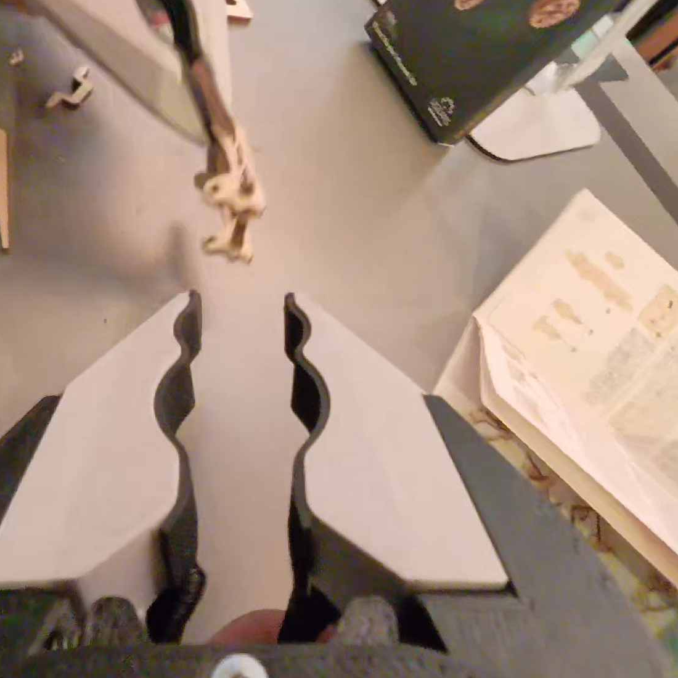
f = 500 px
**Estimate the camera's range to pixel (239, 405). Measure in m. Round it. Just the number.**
0.18

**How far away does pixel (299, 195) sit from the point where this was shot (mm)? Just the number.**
242

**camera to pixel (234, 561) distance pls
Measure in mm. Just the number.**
157

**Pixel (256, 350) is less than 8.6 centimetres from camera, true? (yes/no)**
no

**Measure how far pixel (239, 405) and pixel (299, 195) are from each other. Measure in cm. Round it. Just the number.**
11

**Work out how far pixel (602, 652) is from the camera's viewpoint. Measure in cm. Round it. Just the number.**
6

